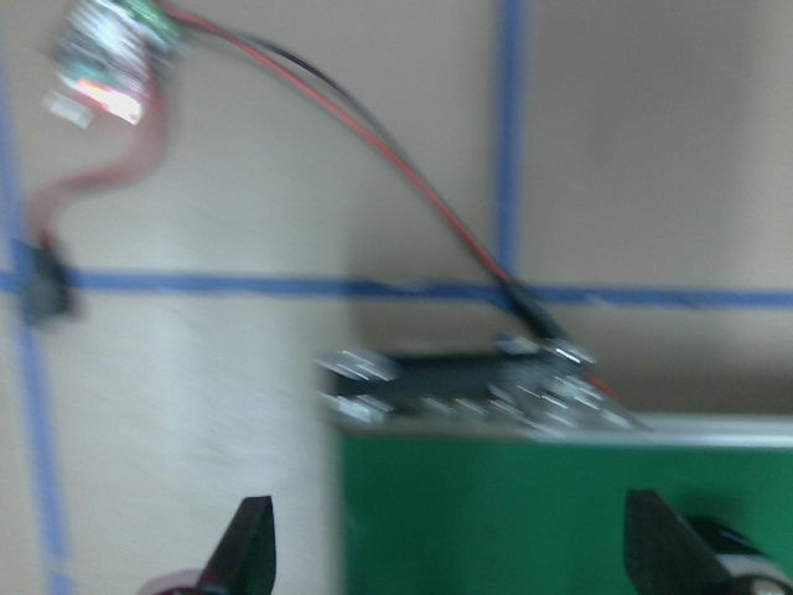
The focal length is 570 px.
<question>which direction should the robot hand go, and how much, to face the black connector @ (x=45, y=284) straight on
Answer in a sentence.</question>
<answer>Aligning the claw with the black connector @ (x=45, y=284) in the tool frame takes 182 mm to the left and 52 mm up.</answer>
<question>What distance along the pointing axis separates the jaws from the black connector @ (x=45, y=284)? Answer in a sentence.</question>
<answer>In the gripper's forward direction, the gap from the tips to the black connector @ (x=45, y=284) measures 117 mm.</answer>
